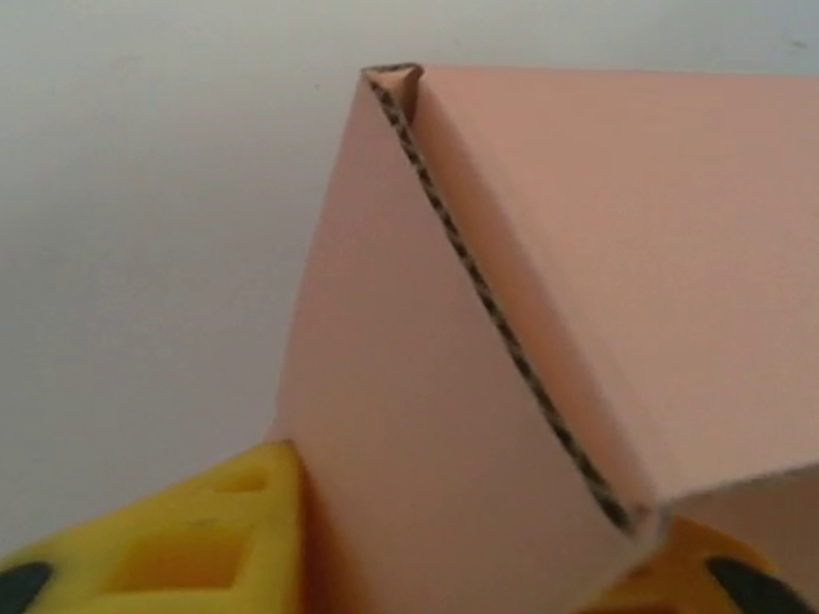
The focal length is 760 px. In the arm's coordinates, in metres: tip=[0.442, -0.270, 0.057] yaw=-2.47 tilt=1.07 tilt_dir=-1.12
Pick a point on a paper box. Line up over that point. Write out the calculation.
Paper box: pixel (611, 302)
Where the gripper would land: (374, 481)
Offset right in the image ≈ 0.002 m
Offset up in the image ≈ 0.004 m
Image right, in the arm's axes = (cos(yaw), sin(yaw)) = (cos(-2.47), sin(-2.47)) = (-0.783, -0.622)
Image up, in the arm's axes = (-sin(yaw), cos(yaw)) = (0.622, -0.783)
Move = offset right × image right + offset up × image up = 0.002 × (-0.783, -0.622) + 0.004 × (0.622, -0.783) = (0.001, -0.004) m
New position = tip + move = (0.442, -0.270) + (0.001, -0.004) = (0.443, -0.274) m
Length of the move = √(0.001² + (-0.004)²) = 0.004 m
Already lined up (within 0.02 m)? 0.004 < 0.02, so yes
